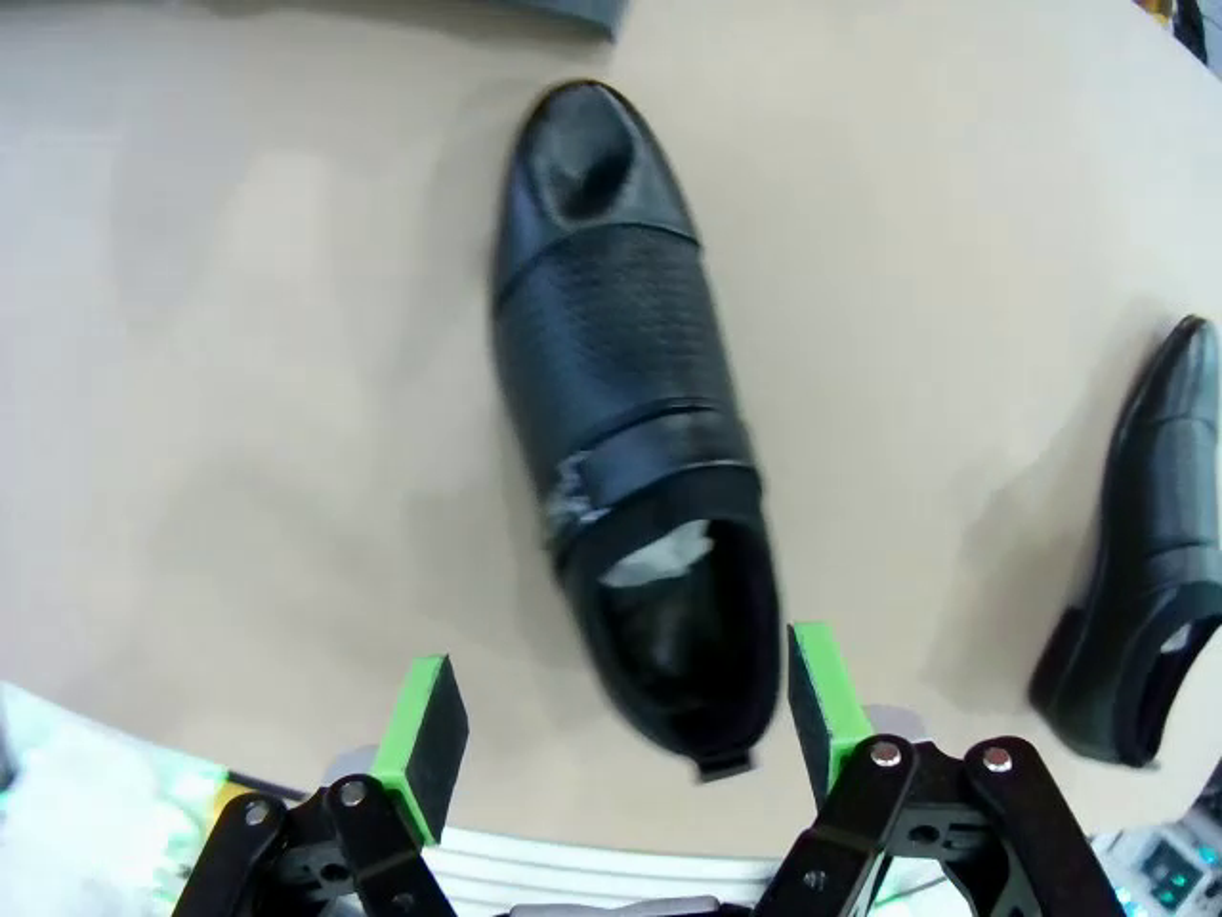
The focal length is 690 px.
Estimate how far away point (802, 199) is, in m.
0.29
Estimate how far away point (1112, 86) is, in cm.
29.6
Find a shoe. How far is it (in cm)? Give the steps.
Pixel: (613, 367)
Edge pixels: (526, 460), (735, 406)
Size in the image = sqrt((735 - 526)**2 + (460 - 406)**2) = 216 px
Physical size ~ 7.9 cm
Distance = focal length * physical size / size in the image = 690 * 7.9 / 216 = 25.2 cm
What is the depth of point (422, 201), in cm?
27.2
